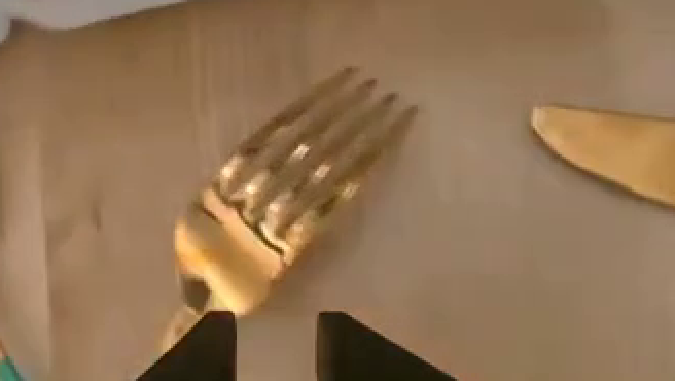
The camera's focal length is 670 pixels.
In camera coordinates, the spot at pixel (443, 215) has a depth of 153 mm.
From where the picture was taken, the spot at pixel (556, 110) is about 151 mm away.
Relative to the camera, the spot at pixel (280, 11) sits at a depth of 165 mm.
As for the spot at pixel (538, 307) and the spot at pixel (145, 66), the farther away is the spot at pixel (145, 66).
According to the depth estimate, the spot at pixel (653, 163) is 145 mm from the camera.
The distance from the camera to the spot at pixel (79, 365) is 163 mm.
